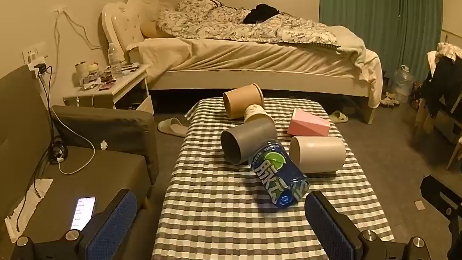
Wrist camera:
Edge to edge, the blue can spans 5.9 centimeters.
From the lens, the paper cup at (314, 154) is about 33.6 centimeters away.
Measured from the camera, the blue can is 28.0 centimeters away.
